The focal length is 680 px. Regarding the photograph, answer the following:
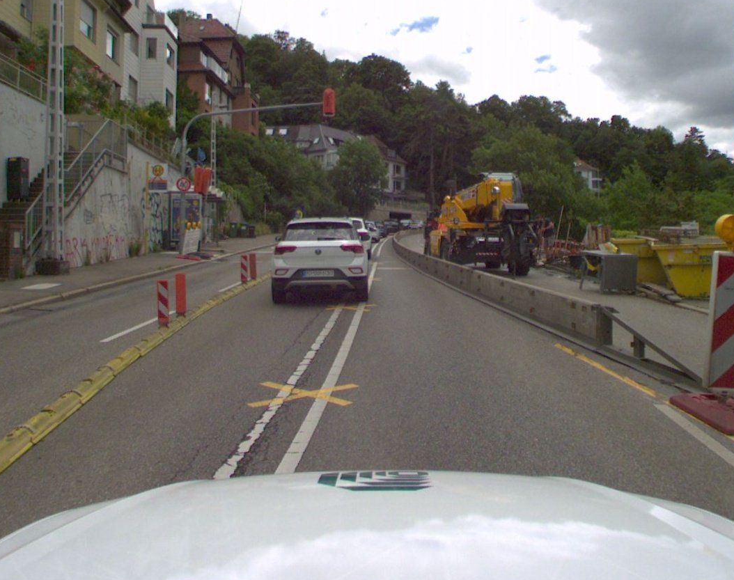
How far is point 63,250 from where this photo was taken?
17.7 m

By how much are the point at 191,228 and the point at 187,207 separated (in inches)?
157

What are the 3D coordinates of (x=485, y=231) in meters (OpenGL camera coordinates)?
(3.40, 1.73, -19.58)

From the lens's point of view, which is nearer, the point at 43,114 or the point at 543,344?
the point at 543,344

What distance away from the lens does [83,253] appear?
2016cm

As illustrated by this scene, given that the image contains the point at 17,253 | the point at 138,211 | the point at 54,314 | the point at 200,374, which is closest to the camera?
the point at 200,374

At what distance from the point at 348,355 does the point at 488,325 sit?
9.22 feet

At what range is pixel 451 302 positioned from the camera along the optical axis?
12.2 meters

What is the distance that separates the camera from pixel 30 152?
20.2m

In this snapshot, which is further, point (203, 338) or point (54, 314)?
point (54, 314)

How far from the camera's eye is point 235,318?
34.5 feet

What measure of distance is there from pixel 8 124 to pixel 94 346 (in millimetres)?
13595

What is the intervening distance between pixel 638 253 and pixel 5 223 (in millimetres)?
14608

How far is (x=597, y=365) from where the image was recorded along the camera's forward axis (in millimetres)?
7005

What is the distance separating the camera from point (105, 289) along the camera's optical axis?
620 inches

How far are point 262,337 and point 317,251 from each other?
2.66 meters

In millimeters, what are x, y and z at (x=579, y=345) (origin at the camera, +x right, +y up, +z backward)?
(2518, -628, -8158)

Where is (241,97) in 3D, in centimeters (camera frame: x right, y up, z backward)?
(-1452, 2196, -7552)

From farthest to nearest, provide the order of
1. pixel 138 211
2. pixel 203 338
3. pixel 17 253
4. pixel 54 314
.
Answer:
pixel 138 211
pixel 17 253
pixel 54 314
pixel 203 338

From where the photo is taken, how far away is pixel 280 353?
7.84m

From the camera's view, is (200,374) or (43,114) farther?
(43,114)

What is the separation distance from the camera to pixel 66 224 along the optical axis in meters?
18.9

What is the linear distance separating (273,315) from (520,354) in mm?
4498
